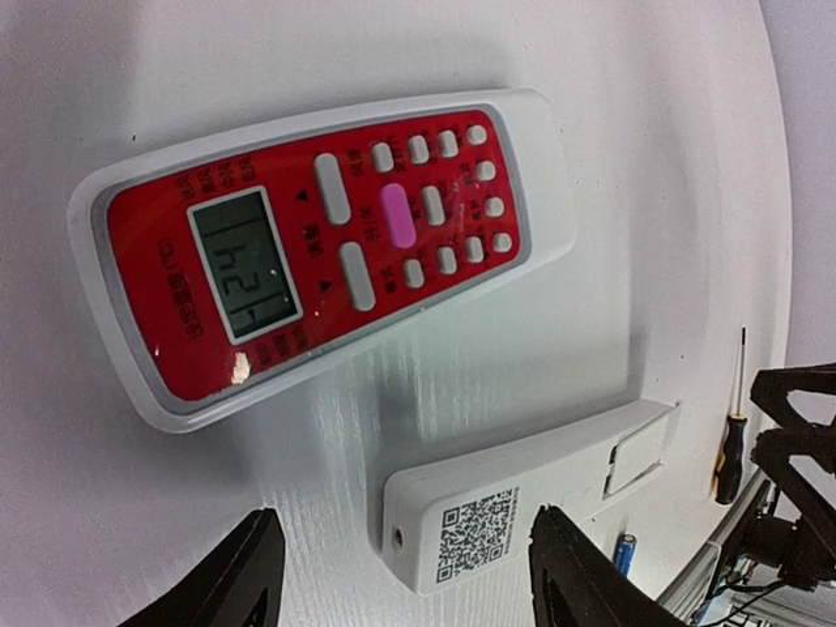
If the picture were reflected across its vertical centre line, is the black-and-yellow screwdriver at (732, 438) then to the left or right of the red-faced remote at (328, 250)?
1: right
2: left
2
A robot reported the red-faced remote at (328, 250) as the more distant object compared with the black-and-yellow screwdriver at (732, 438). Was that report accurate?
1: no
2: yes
1
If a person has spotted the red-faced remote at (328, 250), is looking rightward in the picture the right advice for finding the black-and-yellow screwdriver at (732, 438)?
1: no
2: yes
2
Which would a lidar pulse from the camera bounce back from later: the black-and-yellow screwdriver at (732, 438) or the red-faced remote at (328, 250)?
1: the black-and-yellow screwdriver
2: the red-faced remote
1
